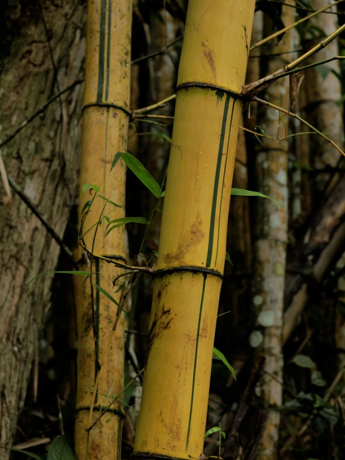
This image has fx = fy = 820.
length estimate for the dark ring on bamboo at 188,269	9 centimetres
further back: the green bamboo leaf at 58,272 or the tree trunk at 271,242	the tree trunk
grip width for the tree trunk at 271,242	8 centimetres
